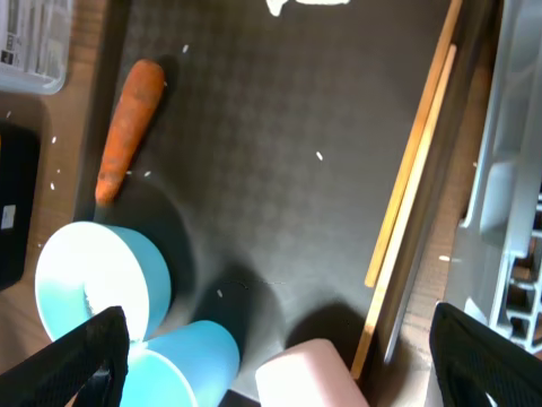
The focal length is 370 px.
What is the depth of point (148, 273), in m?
0.283
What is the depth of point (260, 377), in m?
0.250
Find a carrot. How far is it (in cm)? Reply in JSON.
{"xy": [143, 86], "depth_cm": 29.0}
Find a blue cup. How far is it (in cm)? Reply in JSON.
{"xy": [184, 363], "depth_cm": 23.4}
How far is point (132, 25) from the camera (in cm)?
32.2
